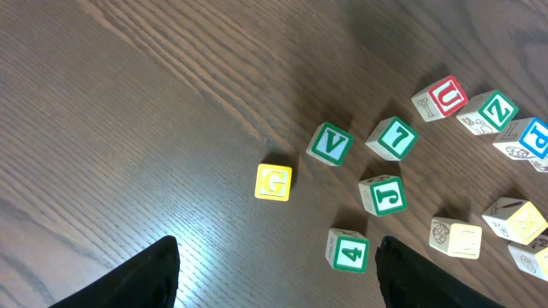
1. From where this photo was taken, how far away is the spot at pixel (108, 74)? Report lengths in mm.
271
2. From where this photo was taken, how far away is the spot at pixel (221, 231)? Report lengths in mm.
272
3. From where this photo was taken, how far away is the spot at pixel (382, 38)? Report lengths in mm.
286
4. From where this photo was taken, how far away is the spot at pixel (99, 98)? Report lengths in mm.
270
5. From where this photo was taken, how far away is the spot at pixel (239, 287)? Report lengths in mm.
271
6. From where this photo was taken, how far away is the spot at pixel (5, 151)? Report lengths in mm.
265
